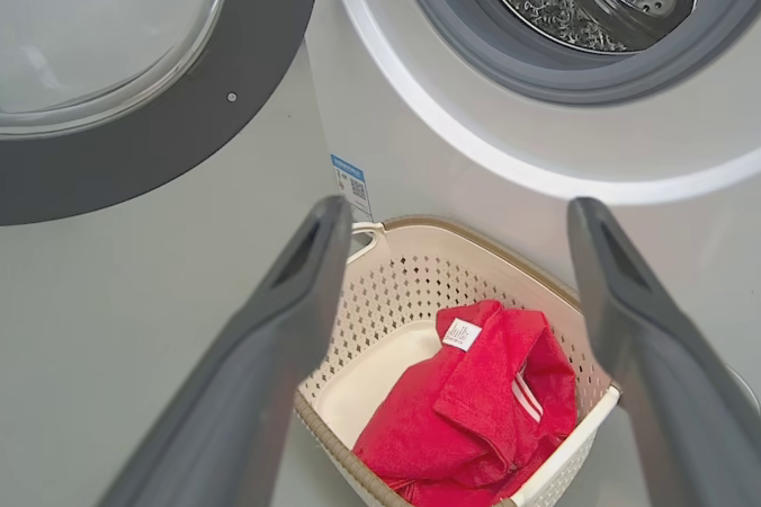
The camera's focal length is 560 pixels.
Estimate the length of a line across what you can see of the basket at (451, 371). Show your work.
True span ~ 23.9 cm
Edges: (368, 505), (522, 259)
Span in the image = sqrt((522 - 368)**2 + (505 - 259)**2) = 290 px
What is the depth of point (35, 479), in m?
0.511
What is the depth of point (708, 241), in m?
0.380
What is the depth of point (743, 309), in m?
0.389
